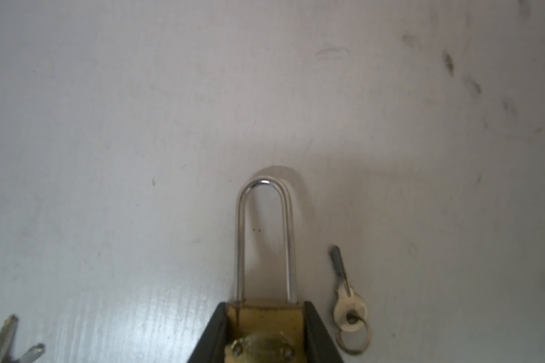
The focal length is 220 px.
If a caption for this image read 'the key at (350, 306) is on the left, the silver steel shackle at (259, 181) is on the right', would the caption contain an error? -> Yes
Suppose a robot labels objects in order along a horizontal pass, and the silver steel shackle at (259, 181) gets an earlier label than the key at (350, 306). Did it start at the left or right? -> Left
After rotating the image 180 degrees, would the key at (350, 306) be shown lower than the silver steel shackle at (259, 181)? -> No
